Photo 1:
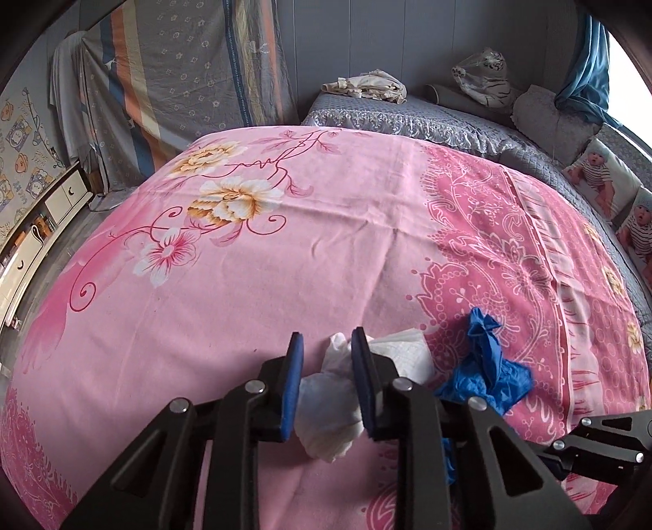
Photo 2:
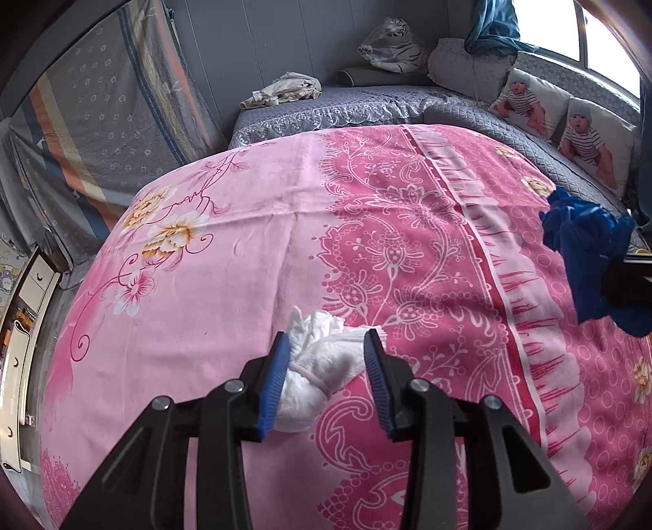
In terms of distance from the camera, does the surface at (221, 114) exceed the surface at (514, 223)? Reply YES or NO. YES.
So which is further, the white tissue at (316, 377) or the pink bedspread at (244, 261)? pink bedspread
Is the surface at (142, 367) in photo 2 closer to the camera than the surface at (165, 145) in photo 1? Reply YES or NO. YES.
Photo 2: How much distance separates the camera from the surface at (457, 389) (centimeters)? 11.8
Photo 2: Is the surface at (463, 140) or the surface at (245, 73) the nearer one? surface at (463, 140)
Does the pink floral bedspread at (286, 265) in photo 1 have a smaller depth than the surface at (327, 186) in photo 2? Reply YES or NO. YES.
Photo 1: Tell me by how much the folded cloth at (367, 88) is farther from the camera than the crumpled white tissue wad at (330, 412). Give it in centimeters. 103.0
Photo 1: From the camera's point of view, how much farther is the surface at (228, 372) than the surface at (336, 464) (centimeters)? 2.7
